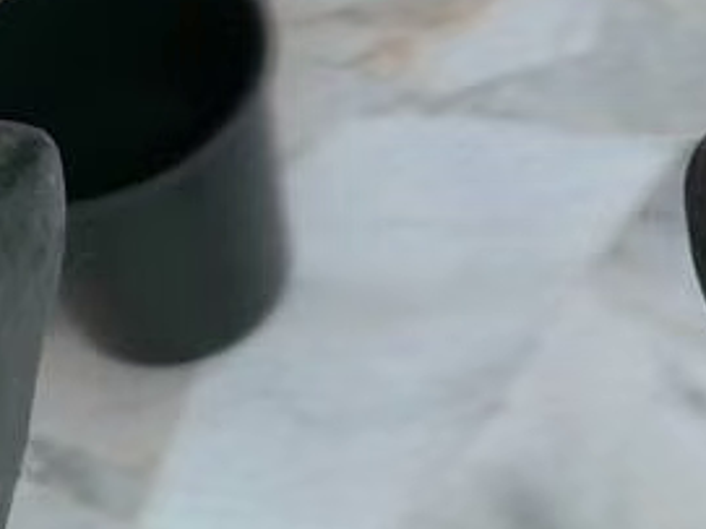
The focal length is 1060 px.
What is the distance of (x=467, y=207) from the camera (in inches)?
39.84

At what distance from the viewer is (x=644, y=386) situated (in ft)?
2.948

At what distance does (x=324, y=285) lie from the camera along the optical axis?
983 millimetres

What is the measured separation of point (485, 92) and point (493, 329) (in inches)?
10.82

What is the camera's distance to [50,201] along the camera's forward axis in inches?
3.65

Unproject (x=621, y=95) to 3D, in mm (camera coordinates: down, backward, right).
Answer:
(-166, -1061, 257)

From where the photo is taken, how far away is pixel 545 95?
1075 mm

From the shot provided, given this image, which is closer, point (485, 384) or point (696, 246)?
point (696, 246)

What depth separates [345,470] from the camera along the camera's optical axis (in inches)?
34.74

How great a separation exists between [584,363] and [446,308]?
4.87 inches

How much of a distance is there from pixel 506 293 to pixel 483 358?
0.067m

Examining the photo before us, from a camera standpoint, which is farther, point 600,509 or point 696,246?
point 600,509

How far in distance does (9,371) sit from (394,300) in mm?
885

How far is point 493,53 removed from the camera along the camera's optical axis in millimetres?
1118

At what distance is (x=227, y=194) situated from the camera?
779mm

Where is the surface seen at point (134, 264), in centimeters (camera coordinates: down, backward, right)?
(0.0, -78.5, -16.5)
